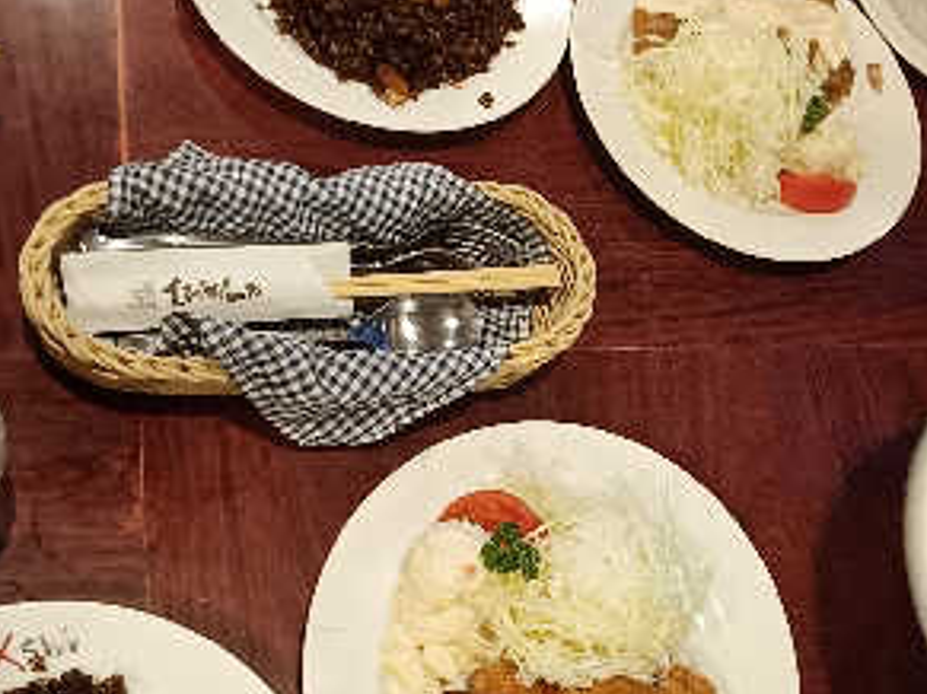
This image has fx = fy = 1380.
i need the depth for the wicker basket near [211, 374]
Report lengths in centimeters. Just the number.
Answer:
55.2
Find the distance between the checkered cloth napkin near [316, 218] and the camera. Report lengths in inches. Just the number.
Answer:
23.4
